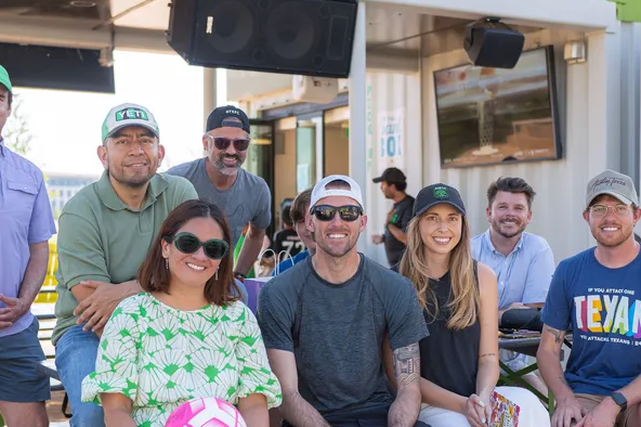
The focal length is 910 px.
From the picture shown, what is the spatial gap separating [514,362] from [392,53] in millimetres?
4280

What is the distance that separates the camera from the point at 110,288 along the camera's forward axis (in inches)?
118

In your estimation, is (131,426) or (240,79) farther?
(240,79)

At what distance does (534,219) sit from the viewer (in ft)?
24.0

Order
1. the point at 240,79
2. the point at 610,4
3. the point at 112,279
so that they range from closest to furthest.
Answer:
the point at 112,279 → the point at 610,4 → the point at 240,79

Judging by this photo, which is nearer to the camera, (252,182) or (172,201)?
(172,201)

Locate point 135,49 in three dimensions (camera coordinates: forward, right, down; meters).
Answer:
(7.58, -1.54, -1.37)

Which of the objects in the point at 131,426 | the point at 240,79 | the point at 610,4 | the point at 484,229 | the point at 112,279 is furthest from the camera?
the point at 240,79

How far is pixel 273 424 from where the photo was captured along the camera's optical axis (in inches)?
139

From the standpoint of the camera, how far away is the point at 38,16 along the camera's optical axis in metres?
7.04

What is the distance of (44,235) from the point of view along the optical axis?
3.54 metres

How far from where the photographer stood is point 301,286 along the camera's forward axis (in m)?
3.21

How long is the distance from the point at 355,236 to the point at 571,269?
1003 millimetres

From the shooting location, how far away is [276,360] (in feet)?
10.2

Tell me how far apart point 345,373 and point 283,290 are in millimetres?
364

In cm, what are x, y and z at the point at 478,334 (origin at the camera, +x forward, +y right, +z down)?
(344, 60, 46)

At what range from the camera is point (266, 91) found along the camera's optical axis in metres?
11.0

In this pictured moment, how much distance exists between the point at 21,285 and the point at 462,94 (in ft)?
17.3

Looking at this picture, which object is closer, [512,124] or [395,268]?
[395,268]

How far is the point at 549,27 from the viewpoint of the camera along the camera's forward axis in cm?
663

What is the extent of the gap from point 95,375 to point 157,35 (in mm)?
5393

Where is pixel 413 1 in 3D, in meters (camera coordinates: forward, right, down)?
(5.97, 0.60, -1.38)

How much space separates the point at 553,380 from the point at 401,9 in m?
3.25
